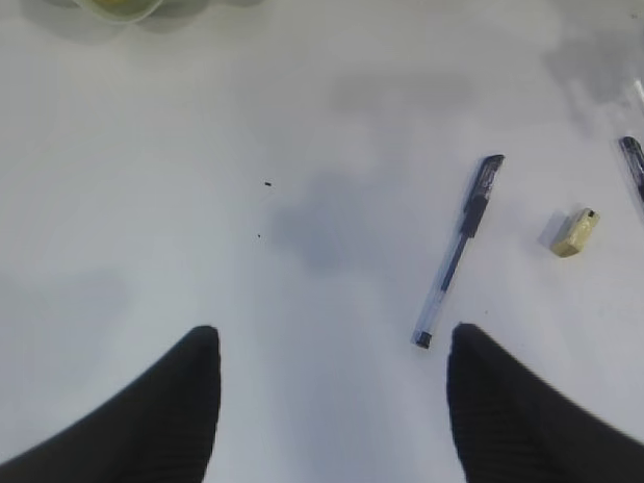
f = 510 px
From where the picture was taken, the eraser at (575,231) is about 0.347 m away.
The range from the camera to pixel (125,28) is 0.352 m.
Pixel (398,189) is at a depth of 0.356 m.
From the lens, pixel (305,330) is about 0.322 m away.
